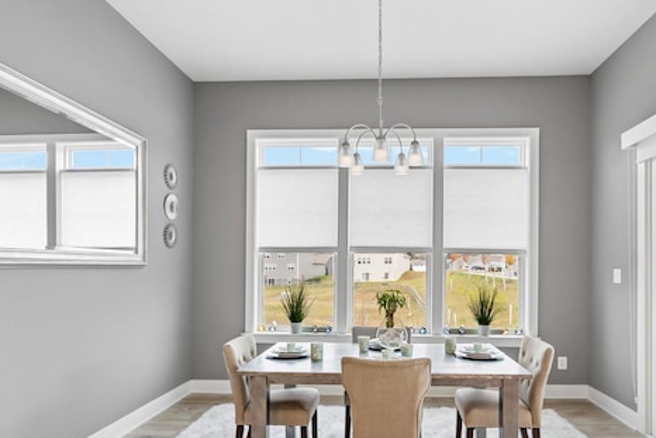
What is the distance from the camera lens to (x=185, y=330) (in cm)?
485

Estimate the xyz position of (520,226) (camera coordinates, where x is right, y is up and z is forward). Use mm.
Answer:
(1866, -69, 4640)

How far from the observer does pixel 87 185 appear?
3.38 m

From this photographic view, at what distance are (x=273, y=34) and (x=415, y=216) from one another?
207 cm

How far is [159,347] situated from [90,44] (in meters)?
2.42

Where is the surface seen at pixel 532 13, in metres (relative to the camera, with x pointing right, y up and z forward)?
(1.48, 1.48, 3.49)

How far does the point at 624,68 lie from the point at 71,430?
4795mm

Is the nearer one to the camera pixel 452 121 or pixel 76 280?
pixel 76 280

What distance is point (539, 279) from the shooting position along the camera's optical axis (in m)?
4.53

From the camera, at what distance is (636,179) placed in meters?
3.69

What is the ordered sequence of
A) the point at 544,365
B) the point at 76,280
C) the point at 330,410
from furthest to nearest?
1. the point at 330,410
2. the point at 76,280
3. the point at 544,365

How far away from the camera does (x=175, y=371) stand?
4640mm

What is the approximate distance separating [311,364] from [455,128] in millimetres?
2829

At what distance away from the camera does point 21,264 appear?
2.80 m

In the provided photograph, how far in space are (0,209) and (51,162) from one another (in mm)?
469

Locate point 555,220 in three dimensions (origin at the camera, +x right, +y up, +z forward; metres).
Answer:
(2.17, -0.01, 4.54)

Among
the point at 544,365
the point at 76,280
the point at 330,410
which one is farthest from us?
the point at 330,410

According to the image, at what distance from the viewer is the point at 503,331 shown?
4610 mm

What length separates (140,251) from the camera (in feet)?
13.1

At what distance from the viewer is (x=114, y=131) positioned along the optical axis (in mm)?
3661

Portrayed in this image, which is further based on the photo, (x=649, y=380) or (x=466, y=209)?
(x=466, y=209)

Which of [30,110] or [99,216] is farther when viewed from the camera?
[99,216]

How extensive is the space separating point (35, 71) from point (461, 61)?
10.4ft
